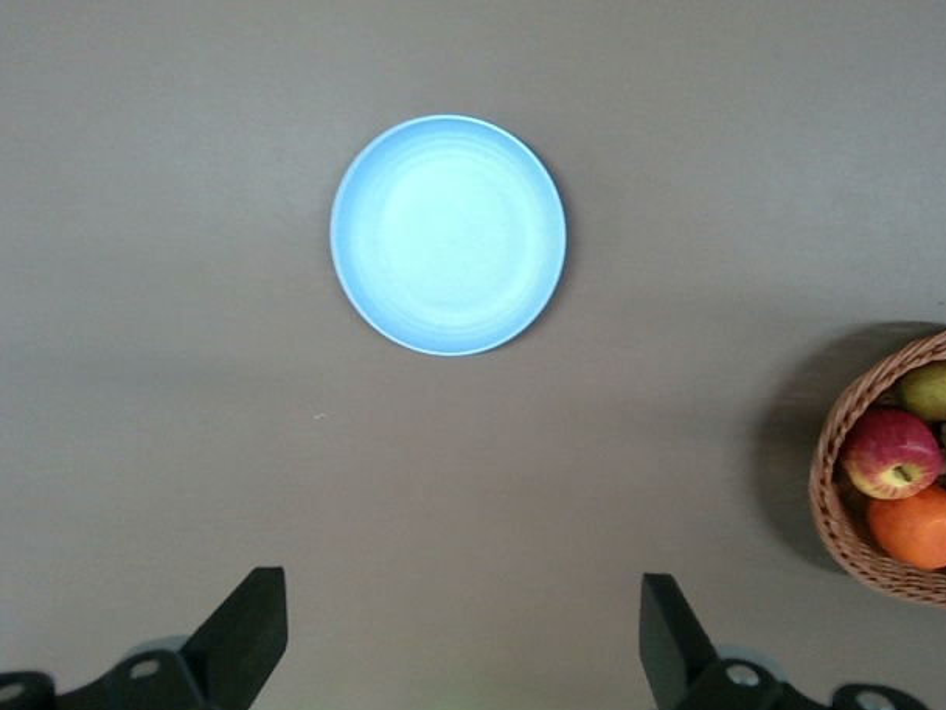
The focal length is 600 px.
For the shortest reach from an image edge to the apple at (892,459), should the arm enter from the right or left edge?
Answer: right
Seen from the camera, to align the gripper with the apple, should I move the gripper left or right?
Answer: right
